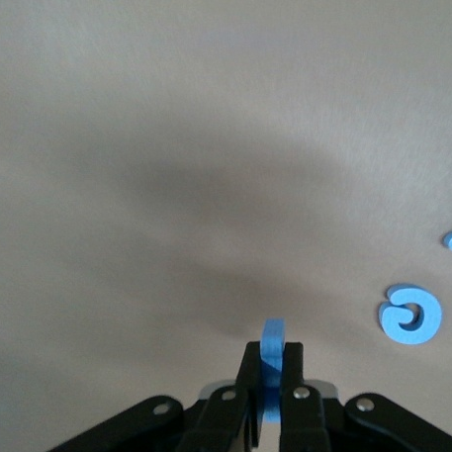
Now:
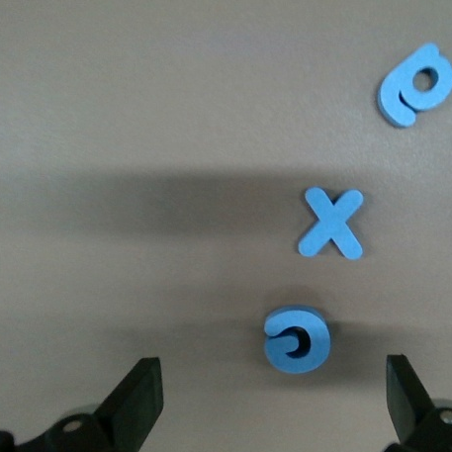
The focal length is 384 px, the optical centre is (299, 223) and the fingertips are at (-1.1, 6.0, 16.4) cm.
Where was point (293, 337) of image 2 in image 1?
[410, 311]
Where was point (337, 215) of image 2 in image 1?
out of view
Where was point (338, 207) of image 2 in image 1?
out of view
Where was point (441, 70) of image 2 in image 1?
out of view
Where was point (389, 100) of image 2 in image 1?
out of view
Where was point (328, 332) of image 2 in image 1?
[441, 318]
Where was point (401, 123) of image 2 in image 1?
out of view
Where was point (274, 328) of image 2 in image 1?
[399, 299]
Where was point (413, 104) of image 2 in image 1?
out of view
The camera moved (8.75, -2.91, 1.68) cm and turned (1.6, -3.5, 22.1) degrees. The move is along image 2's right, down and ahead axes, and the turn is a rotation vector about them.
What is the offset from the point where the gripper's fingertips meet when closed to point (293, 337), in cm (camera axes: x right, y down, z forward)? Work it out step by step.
Same point in image 1: (410, 311)
Lens distortion: small
With the camera's turn undone = (410, 311) rotated by (-1.6, 3.5, -22.1) degrees = (464, 270)
Shift in x = 464 - 293 = 171 px
Pixels from centre = 464 - 299 = 165 px
Depth = (focal length * move right - pixels from centre * move ahead) / shift = (384 * 8.75 - 165 * 1.68) / 171 = (3360 - 277.2) / 171 = 3082.8 / 171 = 18.0 cm
Right of the camera = (x - centre x) * depth / focal length = (293 - 299) * 18.0 / 384 = -0.3 cm
Down from the camera = (y - centre y) * depth / focal length = (337 - 223) * 18.0 / 384 = 5.3 cm
From the fingertips = (right, down, depth) - fingertips = (-0.3, 5.3, 18.0) - (-1.1, 6.0, 16.4) = (0.8, -0.7, 1.6) cm
If I closed now, would that point be between the fingertips? no
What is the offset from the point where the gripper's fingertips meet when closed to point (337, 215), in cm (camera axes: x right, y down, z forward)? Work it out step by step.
Same point in image 1: out of view, so can't triangulate
Estimated depth ≈ 17.1 cm
Right of the camera = (x - centre x) * depth / focal length = (337 - 299) * 17.1 / 384 = 1.7 cm
Down from the camera = (y - centre y) * depth / focal length = (215 - 223) * 17.1 / 384 = -0.4 cm
From the fingertips = (right, down, depth) - fingertips = (1.7, -0.4, 17.1) - (-1.1, 6.0, 16.4) = (2.8, -6.4, 0.7) cm
If I closed now, would that point be between the fingertips? no
